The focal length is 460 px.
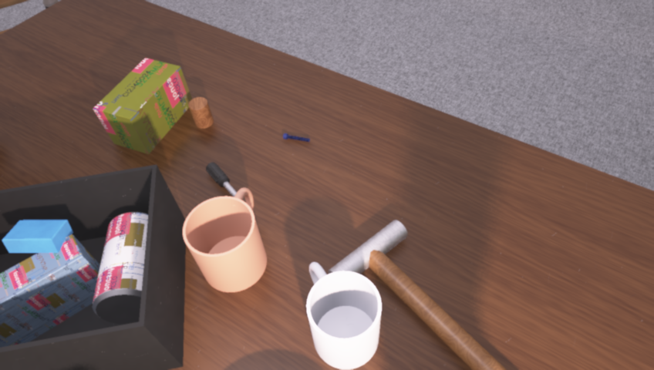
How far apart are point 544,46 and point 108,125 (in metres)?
2.197

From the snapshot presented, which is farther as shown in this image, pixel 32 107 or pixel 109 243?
pixel 32 107

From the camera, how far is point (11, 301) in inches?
19.21

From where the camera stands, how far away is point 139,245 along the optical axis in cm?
53.8

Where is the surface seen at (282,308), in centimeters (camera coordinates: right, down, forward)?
(-5.3, 14.8, 55.3)

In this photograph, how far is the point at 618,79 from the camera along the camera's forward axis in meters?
2.103

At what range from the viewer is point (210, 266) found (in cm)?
52.0

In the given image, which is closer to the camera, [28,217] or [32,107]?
[28,217]

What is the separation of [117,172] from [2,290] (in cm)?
16.9

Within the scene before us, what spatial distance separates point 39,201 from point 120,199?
90 millimetres

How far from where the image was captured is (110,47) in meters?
0.913

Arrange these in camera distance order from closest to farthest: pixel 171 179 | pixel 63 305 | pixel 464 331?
pixel 464 331, pixel 63 305, pixel 171 179

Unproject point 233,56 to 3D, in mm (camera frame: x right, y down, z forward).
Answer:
(-177, -242, 872)

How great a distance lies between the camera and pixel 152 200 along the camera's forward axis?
51.4cm

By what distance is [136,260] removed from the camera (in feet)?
1.710

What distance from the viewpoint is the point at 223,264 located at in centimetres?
51.5

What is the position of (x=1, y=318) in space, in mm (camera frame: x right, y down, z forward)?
(-348, 143, 494)

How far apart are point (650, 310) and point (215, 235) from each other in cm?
52.4

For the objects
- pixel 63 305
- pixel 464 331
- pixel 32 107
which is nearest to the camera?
pixel 464 331

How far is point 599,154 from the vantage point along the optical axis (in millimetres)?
1836

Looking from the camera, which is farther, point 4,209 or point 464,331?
point 4,209

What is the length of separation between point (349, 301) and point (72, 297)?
1.061ft

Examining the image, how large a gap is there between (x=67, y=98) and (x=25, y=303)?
0.449 meters
